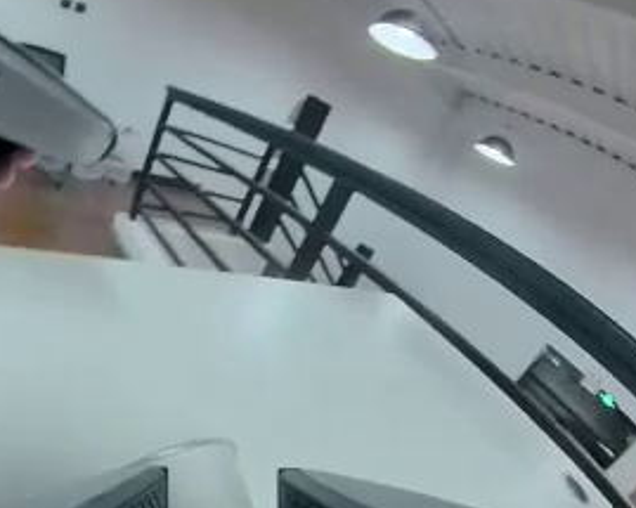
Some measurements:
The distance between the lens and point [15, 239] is 62.6 inches.
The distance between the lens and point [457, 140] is 233.3 inches.
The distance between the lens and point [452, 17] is 152.0 inches.
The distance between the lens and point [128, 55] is 109.0 inches.
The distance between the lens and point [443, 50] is 184.8 inches.
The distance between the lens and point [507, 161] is 181.5 inches.
